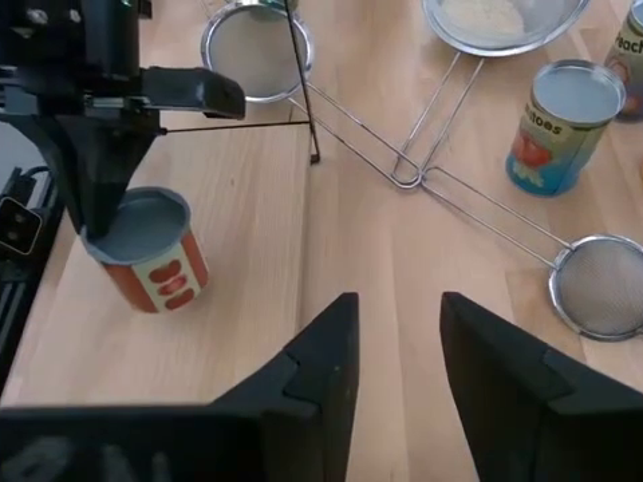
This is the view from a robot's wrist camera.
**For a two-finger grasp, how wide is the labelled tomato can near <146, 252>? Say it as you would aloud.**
Six centimetres.

